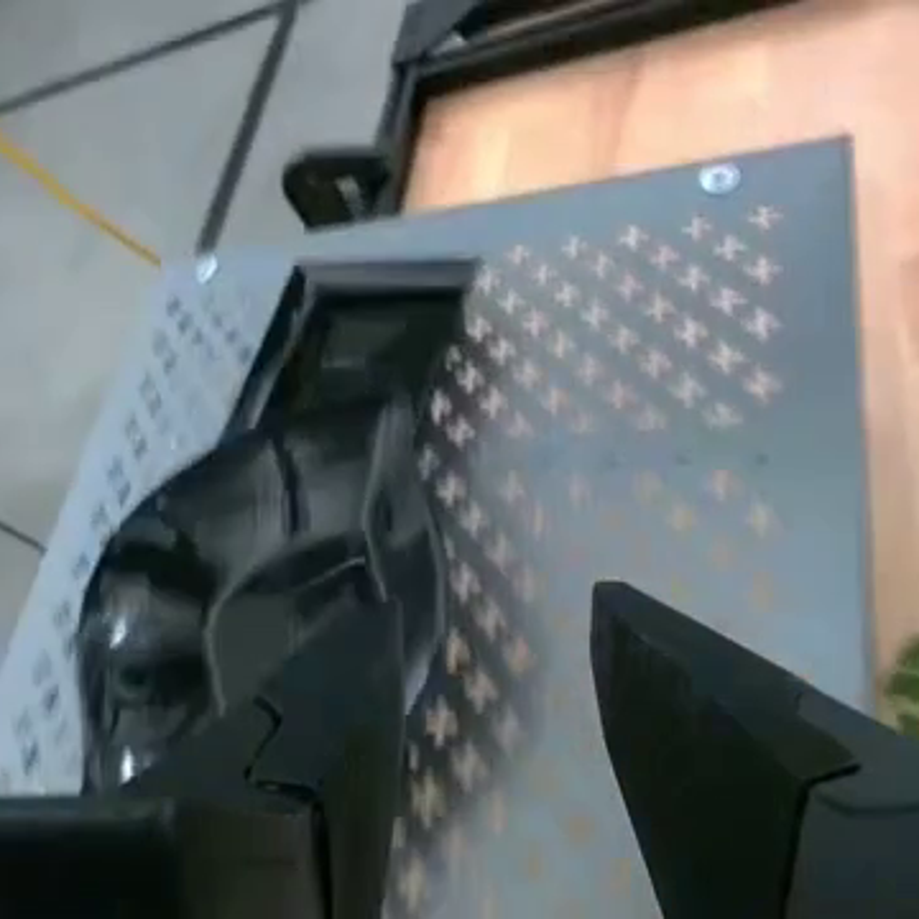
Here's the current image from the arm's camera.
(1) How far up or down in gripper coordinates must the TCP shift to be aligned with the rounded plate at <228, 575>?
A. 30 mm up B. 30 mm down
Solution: B
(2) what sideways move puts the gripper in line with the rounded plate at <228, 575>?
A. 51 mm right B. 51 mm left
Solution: B
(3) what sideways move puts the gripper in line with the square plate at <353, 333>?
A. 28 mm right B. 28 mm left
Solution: B
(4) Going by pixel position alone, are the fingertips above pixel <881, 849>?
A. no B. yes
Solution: B
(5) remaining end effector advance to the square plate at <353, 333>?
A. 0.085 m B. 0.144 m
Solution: B
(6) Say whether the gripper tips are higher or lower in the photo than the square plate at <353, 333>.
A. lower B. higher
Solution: A
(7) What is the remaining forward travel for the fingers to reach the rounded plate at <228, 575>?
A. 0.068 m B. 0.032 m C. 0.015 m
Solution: A
